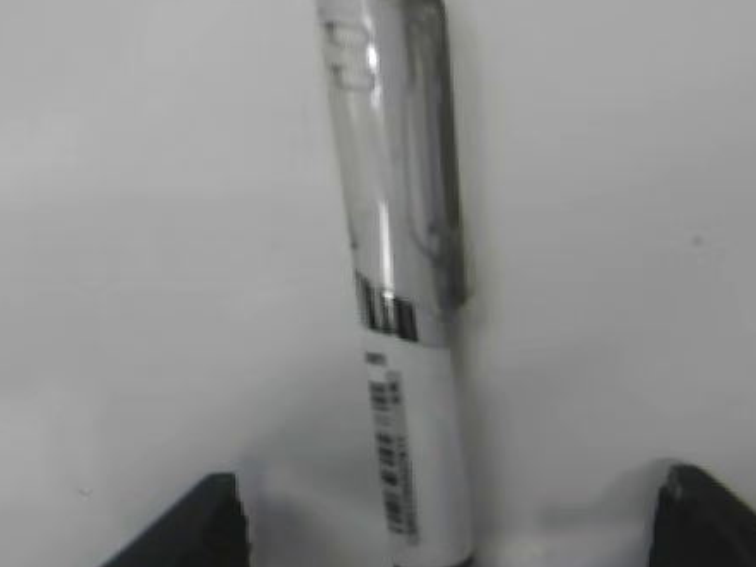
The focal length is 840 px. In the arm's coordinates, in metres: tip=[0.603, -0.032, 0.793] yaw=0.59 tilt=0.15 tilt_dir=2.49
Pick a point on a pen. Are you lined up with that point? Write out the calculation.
Pen: pixel (408, 370)
Going straight down, the gripper lands at: (445, 495)
Offset right in the picture ≈ -0.005 m
Offset up in the picture ≈ 0.021 m
Picture right, in the arm's axes = (cos(yaw), sin(yaw)) = (cos(0.59), sin(0.59)) = (0.831, 0.556)
Picture up, in the arm's axes = (-sin(yaw), cos(yaw)) = (-0.556, 0.831)
Move = offset right × picture right + offset up × picture up = -0.005 × (0.831, 0.556) + 0.021 × (-0.556, 0.831) = (-0.016, 0.015) m
Goal = tip + move = (0.603, -0.032) + (-0.016, 0.015) = (0.587, -0.017) m
Distance to move = √((-0.016)² + 0.015²) = 0.022 m
Lined up (within 0.02 m)? 0.022 ≥ 0.02, so no
